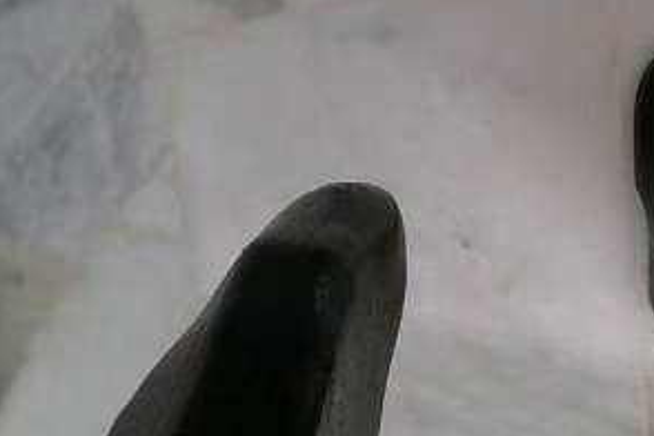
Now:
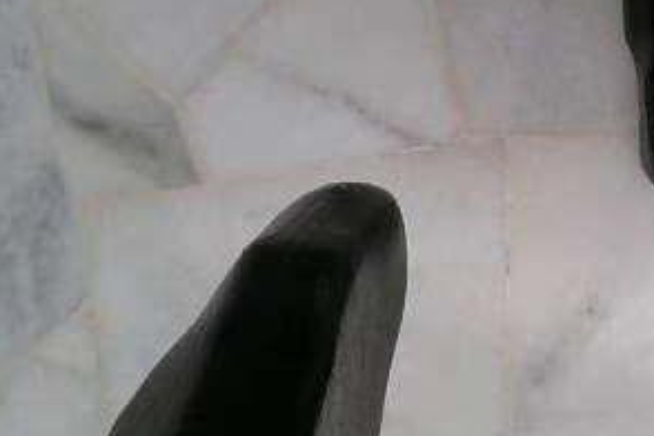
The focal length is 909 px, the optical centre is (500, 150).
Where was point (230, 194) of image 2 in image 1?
[316, 17]
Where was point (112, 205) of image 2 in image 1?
[193, 45]
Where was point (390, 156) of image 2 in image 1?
out of view
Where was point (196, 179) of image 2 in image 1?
[280, 5]
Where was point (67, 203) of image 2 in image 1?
[146, 49]
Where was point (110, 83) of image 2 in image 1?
out of view
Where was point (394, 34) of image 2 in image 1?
out of view
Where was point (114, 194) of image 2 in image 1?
[194, 33]
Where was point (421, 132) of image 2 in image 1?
out of view
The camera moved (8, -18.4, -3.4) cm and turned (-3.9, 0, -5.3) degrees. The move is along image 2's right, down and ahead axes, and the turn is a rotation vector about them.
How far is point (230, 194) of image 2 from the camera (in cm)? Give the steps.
In image 1: (316, 17)
Lens distortion: small
With the camera's turn undone = (316, 17) rotated by (3.9, 0, 5.3) degrees = (330, -64)
Parallax in y = -64 - 194 = -258 px
Pixels from centre = -64 - 150 = -214 px
Depth = (focal length · move down - pixels from centre · move ahead) / parallax = (909 · (-18.4) - (-214) · (-3.4)) / (-258) = (-16725.6 - 727.6) / (-258) = -17453.2 / (-258) = 67.6 cm
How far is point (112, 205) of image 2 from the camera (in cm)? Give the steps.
In image 1: (193, 45)
Lens distortion: small
With the camera's turn undone = (193, 45) rotated by (3.9, 0, 5.3) degrees = (204, -47)
Parallax in y = -47 - 205 = -252 px
Pixels from centre = -47 - 150 = -197 px
Depth = (focal length · move down - pixels from centre · move ahead) / parallax = (909 · (-18.4) - (-197) · (-3.4)) / (-252) = (-16725.6 - 669.8) / (-252) = -17395.4 / (-252) = 69.0 cm
